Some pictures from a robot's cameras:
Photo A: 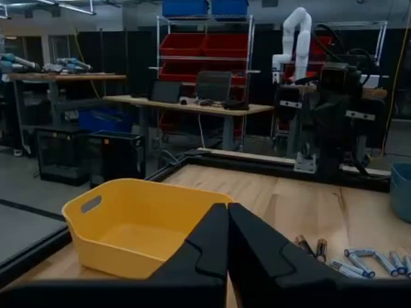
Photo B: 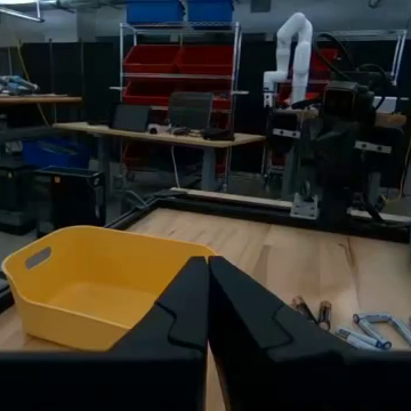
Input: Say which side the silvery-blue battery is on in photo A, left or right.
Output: Right
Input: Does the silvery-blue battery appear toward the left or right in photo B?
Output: Right
